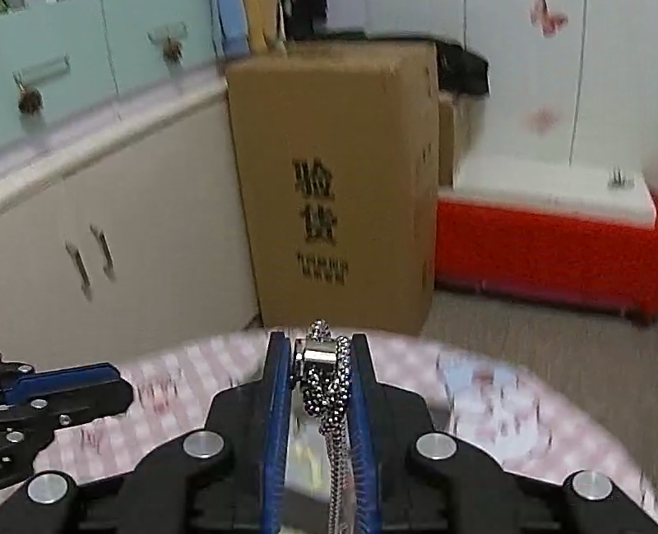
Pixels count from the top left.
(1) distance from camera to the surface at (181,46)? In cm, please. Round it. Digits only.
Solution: 113
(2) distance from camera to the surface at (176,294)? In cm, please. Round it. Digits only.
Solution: 117
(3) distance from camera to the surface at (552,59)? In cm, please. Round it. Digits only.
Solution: 142
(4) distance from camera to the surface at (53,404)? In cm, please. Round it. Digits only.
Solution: 19
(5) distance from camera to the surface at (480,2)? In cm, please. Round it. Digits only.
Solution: 142
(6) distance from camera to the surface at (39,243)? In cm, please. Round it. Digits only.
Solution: 79
